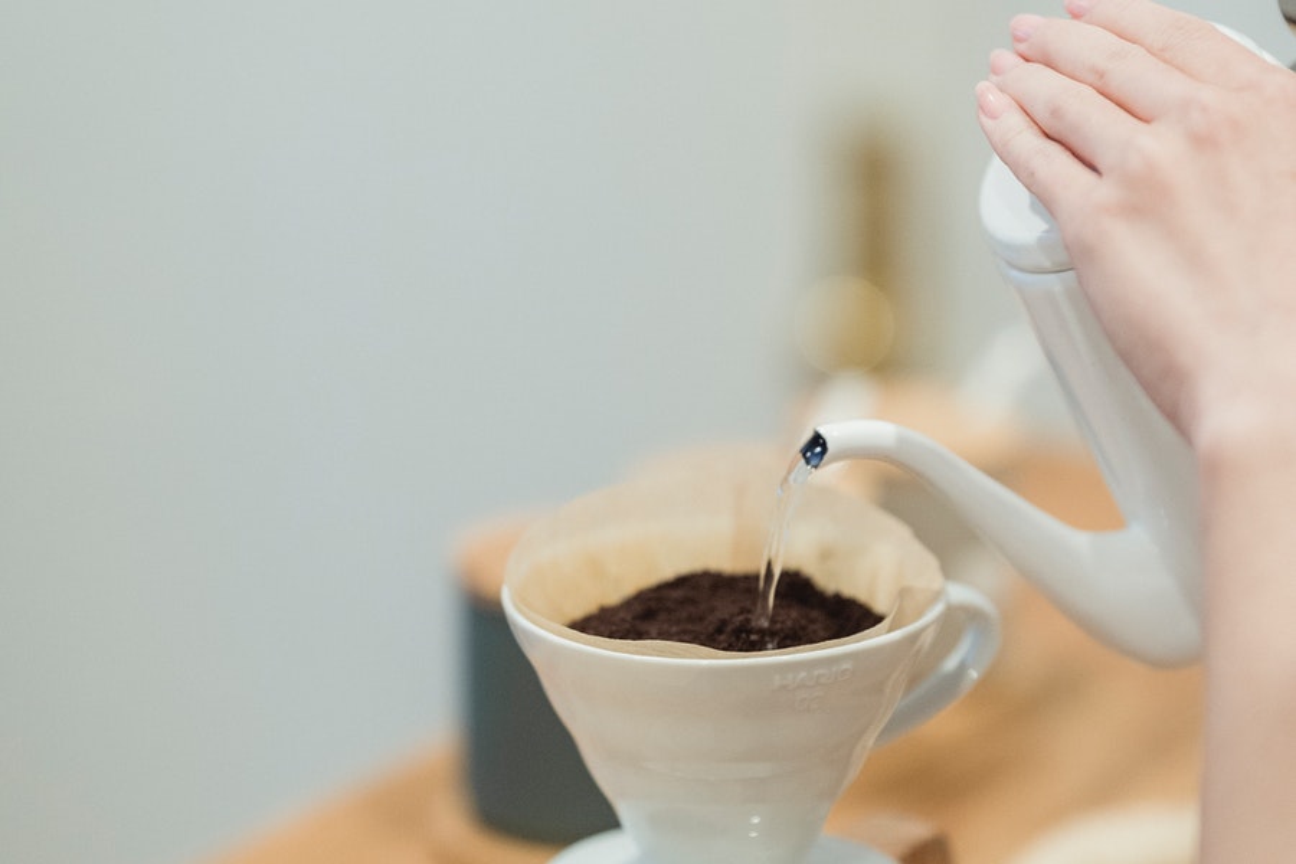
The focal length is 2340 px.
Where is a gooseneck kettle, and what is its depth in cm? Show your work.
Location: (1118, 432)
Edge pixels: (984, 177), (1161, 661)
Apparent size = √((1161 − 984)² + (661 − 177)²) = 515 px
Real size ≈ 14.1 cm
Depth = focal length × real size ÷ apparent size = 2340 × 14.1 ÷ 515 = 64.1 cm
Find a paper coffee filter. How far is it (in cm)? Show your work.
Location: (712, 539)
Edge pixels: (513, 552), (919, 543)
Apparent size = √((919 − 513)² + (552 − 543)²) = 406 px
Real size ≈ 11.1 cm
Depth = focal length × real size ÷ apparent size = 2340 × 11.1 ÷ 406 = 64.0 cm
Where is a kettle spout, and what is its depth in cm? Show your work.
Location: (1040, 543)
Edge pixels: (824, 425), (1198, 641)
Apparent size = √((1198 − 824)² + (641 − 425)²) = 432 px
Real size ≈ 12.1 cm
Depth = focal length × real size ÷ apparent size = 2340 × 12.1 ÷ 432 = 65.5 cm
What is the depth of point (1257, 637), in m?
0.552
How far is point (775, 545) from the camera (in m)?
0.631
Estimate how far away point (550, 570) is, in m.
0.623
